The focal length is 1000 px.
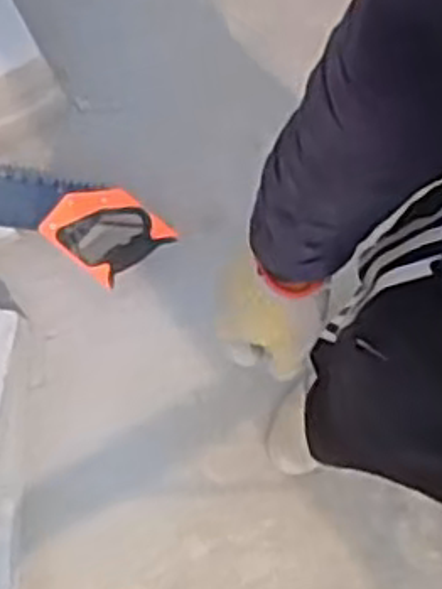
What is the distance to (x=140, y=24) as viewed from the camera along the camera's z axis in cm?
136.5

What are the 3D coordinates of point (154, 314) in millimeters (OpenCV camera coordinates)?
(-86, 26, 1286)

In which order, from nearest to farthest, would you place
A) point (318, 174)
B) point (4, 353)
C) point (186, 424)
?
point (318, 174)
point (4, 353)
point (186, 424)

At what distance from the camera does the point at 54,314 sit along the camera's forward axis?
4.257ft

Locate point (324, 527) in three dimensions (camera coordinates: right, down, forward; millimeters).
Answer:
(130, 293, 1270)

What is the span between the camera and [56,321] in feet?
4.260

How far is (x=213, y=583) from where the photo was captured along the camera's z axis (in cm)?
126.3

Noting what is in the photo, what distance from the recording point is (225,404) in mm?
1286

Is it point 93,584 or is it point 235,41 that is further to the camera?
point 235,41

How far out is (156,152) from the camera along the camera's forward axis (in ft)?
4.441

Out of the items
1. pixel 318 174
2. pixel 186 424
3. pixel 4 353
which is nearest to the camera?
pixel 318 174

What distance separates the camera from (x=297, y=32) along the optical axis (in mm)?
1402

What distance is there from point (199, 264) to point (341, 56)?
32.42 inches

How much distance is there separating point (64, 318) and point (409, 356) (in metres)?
0.810

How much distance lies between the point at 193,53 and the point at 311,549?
2.236ft

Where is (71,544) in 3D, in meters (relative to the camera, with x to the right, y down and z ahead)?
(-0.191, 0.318, 1.269)

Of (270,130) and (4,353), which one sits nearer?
(4,353)

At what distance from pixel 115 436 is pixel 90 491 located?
0.256 feet

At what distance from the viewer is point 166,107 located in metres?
1.370

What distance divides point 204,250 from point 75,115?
10.44 inches

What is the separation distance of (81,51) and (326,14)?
0.347 metres

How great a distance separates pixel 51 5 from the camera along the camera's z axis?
1333mm

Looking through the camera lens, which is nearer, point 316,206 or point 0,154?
point 316,206
